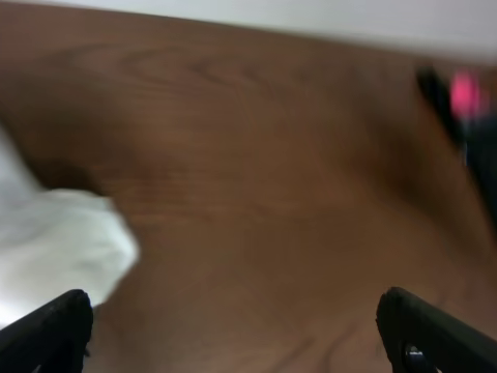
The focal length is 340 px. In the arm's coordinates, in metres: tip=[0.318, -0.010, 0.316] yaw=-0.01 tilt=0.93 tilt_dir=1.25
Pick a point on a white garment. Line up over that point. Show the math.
White garment: at (9, 242)
Going straight down, the gripper lands at: (123, 324)
Gap right in the picture ≈ -0.104 m
Gap up in the picture ≈ 0.056 m
Picture right, in the arm's axes = (cos(yaw), sin(yaw)) = (cos(-0.01), sin(-0.01)) = (1.000, -0.010)
Picture up, in the arm's axes = (-sin(yaw), cos(yaw)) = (0.010, 1.000)
Move = gap right × picture right + gap up × picture up = -0.104 × (1.000, -0.010) + 0.056 × (0.010, 1.000) = (-0.103, 0.057) m
Goal = tip + move = (0.318, -0.010) + (-0.103, 0.057) = (0.215, 0.047) m
Length of the move = √((-0.103)² + 0.057²) = 0.118 m
Lined up before moving (within 0.02 m)? 0.118 ≥ 0.02, so no
